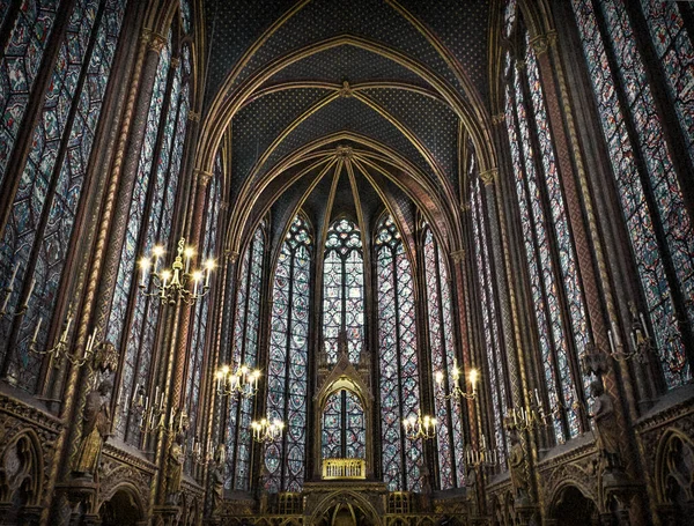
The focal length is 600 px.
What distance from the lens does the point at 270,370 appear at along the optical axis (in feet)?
83.9

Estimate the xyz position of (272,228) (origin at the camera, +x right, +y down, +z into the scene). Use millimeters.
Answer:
(-3504, -1630, 28281)

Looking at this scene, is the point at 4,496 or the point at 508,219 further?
the point at 508,219

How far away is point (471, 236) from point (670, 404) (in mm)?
13658

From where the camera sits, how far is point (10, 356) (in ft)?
27.5

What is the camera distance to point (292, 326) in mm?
27094

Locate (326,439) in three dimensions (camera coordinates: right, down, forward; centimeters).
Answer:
(-82, 715, 2431)

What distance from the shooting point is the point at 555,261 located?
1370cm

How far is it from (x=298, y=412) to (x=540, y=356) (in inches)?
521

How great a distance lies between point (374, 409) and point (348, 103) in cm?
1247

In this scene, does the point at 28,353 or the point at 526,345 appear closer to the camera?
the point at 28,353

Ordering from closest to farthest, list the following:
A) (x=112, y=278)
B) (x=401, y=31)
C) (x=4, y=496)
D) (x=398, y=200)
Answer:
(x=4, y=496)
(x=112, y=278)
(x=401, y=31)
(x=398, y=200)

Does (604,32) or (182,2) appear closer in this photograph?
(604,32)

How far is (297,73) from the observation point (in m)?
21.4

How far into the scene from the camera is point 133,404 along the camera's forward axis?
42.4 ft

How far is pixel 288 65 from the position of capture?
2053 centimetres

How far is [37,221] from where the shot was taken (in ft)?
30.0

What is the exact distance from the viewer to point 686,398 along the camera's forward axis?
8.25 metres

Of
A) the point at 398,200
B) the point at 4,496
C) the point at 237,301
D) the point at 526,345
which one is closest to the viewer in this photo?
the point at 4,496

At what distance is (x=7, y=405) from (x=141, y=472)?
5.74 m

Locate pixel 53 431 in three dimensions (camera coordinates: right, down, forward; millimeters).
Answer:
(-4420, 2546, 9078)

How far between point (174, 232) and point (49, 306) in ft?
21.2

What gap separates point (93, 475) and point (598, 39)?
1230 centimetres
